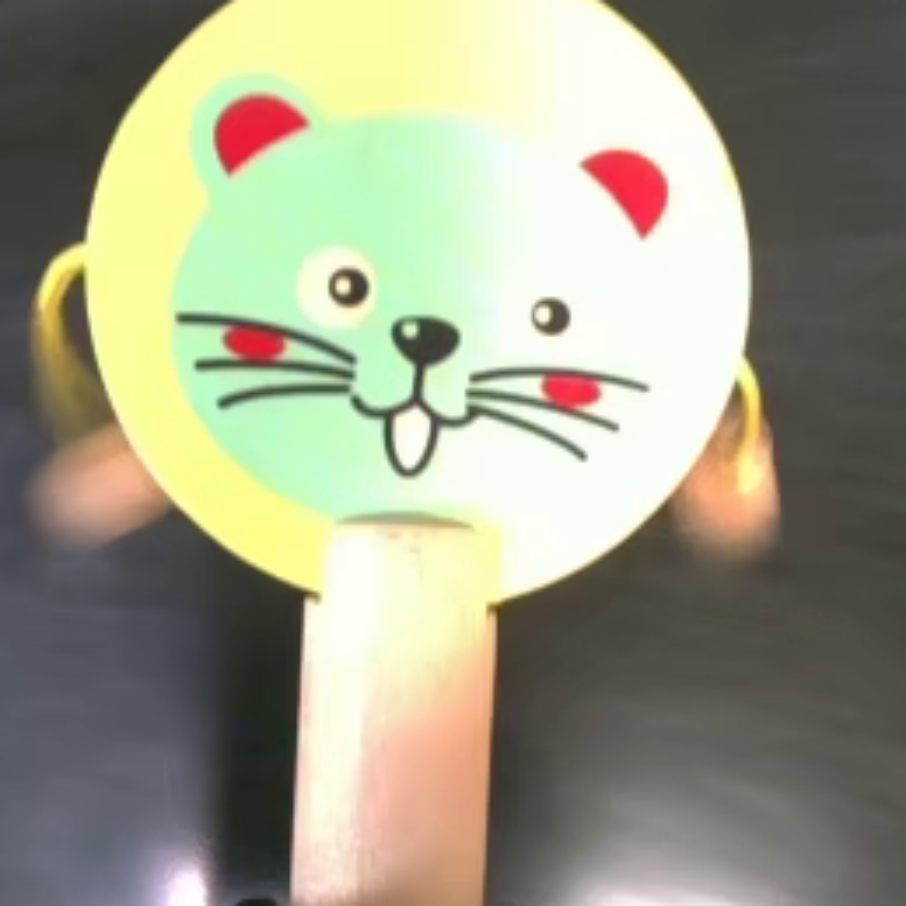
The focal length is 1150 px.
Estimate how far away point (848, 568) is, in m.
0.174
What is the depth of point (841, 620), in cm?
17.3
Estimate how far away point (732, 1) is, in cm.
17.5
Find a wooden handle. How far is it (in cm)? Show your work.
Pixel: (400, 627)
Edge pixels: (295, 854), (484, 864)
Span in pixels = √((484 - 295)² + (864 - 854)²) = 189 px
True span ≈ 1.4 cm
Depth = focal length · true span / span in pixels = 1150 · 1.4 / 189 = 8.5 cm
